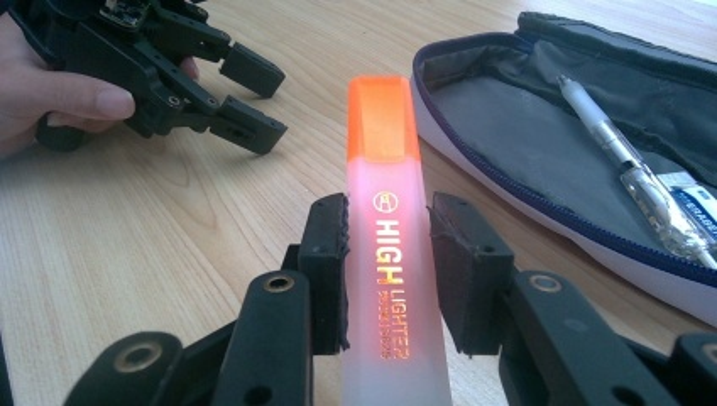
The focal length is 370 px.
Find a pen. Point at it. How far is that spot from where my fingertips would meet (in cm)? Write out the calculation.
Where the fingertips would meet: at (386, 223), depth ≈ 11.2 cm
Pen: at (684, 241), depth ≈ 16.6 cm
Ahead = object depth - fingertip depth = 16.6 - 11.2 = 5.4 cm
Right of the fingertips ≈ 14.0 cm
Down from the fingertips ≈ 1.1 cm
Total distance = √(ahead² + right² + down²) = √(5.4² + 14.0² + 1.1²) = 15.0 cm
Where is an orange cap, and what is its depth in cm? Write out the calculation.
Position in the image: (381, 141)
Edges: (349, 119), (413, 119)
Apparent span = 413 - 349 = 64 px
True span ≈ 2.1 cm
Distance = focal length × true span / apparent span = 370 × 2.1 / 64 = 12.1 cm
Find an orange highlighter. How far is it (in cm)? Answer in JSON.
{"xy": [394, 369], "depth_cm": 7.7}
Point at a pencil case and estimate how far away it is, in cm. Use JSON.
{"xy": [496, 119], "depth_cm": 23.5}
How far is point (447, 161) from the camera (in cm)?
22.5
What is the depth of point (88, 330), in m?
0.161
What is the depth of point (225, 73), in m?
0.256
